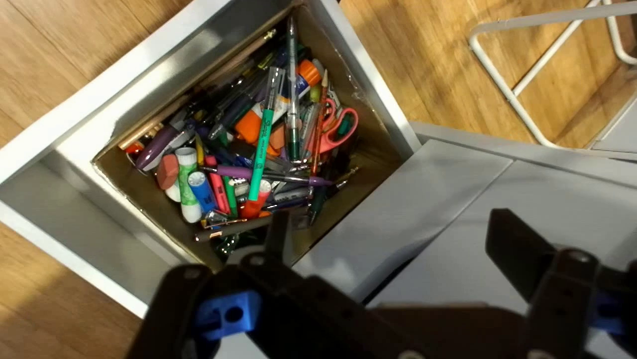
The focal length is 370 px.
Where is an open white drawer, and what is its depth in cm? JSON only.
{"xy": [368, 75], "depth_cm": 34.9}
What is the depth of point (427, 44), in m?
0.862
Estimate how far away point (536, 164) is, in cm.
26.2
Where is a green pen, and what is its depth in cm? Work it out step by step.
Pixel: (262, 149)
Endpoints: (250, 200), (277, 67)
Apparent span = sqrt((277 - 250)^2 + (200 - 67)^2) = 136 px
True span ≈ 13.2 cm
Depth = focal length * true span / apparent span = 370 * 13.2 / 136 = 35.9 cm
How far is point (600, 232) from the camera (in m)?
0.195
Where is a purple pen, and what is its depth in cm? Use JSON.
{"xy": [234, 171], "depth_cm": 36.0}
